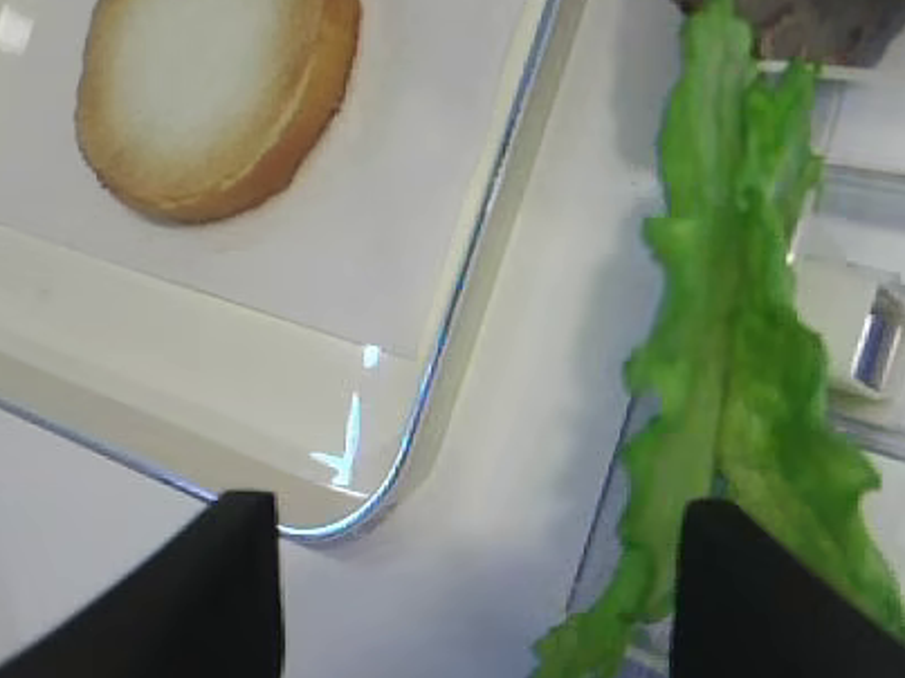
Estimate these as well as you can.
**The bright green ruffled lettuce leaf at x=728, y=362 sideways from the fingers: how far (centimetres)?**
right 3.3

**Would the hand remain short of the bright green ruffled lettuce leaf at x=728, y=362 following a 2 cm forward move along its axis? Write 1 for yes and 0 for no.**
1

